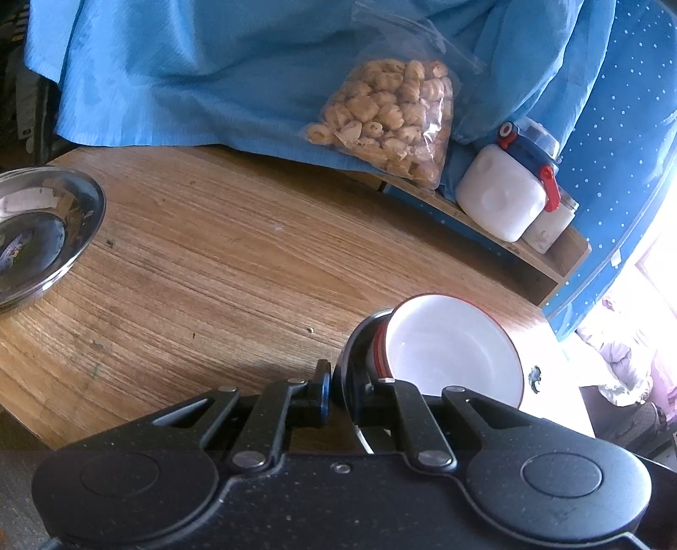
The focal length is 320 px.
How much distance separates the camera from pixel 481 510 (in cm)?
4.2

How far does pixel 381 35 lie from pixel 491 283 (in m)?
0.368

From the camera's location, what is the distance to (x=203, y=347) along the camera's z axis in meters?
0.172

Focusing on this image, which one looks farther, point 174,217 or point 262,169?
point 262,169

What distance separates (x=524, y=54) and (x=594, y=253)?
1.269 ft

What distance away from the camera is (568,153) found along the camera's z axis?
0.385 m

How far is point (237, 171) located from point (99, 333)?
261 mm

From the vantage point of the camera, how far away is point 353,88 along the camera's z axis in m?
0.295

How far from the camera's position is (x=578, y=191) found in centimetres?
42.3

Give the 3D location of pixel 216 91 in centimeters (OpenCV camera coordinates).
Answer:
(-16.3, -25.9, 32.7)

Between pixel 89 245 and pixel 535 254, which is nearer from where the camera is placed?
pixel 89 245

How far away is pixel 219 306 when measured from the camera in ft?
0.656

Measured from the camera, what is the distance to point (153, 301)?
0.177m

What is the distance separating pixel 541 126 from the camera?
29.5 cm

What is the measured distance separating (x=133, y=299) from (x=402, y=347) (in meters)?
0.166

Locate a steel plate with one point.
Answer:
(42,229)

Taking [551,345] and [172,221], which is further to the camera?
[551,345]

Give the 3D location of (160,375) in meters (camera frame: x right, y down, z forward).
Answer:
(-0.098, 0.046, 0.147)
